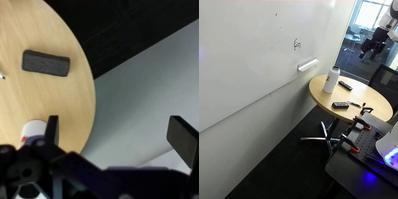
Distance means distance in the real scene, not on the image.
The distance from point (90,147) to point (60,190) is 76.9 cm.
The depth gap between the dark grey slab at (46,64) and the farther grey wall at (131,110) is 40.3 cm.
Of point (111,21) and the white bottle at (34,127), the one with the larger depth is point (111,21).
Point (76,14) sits 127.7 cm from the camera.
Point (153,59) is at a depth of 125.1 cm.
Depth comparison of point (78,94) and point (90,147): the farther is point (90,147).
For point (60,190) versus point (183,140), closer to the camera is point (60,190).
